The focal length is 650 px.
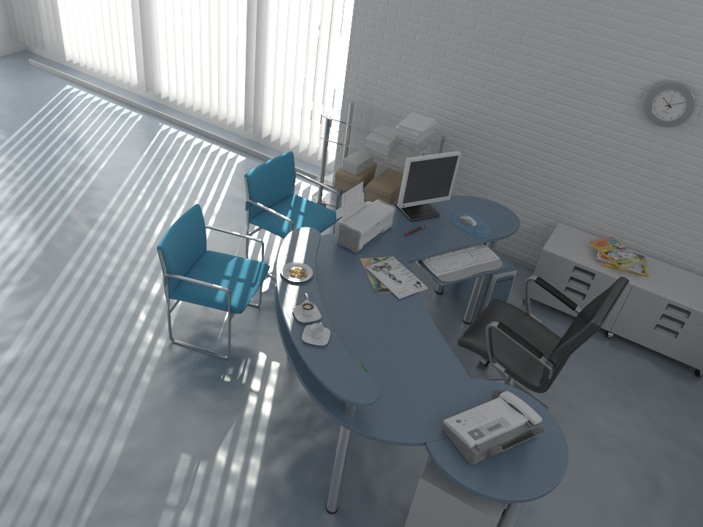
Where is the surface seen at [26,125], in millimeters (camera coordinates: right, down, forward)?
(-2960, -1262, 5880)

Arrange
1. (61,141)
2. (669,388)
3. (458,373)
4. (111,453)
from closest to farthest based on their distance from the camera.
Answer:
(458,373) → (111,453) → (669,388) → (61,141)

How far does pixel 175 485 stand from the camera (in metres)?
3.19

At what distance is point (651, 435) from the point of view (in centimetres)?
384

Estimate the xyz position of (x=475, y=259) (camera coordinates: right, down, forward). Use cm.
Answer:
(73, -2, 382)

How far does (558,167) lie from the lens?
15.0ft

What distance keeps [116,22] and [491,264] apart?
453 centimetres

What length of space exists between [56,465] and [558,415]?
2797mm

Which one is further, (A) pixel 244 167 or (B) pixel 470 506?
(A) pixel 244 167

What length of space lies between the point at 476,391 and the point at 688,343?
209cm

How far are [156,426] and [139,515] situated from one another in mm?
526

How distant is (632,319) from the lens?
14.2 ft

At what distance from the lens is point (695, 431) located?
3.91 metres

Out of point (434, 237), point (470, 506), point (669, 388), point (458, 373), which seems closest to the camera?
point (470, 506)

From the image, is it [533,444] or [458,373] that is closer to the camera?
[533,444]

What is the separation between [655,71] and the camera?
13.1ft

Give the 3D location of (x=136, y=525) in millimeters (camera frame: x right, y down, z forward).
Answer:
(-1007, 1226, 3001)

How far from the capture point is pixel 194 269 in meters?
3.94

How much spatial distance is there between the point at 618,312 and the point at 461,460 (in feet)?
7.46

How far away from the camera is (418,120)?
470cm

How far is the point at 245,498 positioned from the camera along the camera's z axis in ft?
10.4

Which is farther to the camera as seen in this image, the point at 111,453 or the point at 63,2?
the point at 63,2

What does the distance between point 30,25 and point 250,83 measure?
2809mm
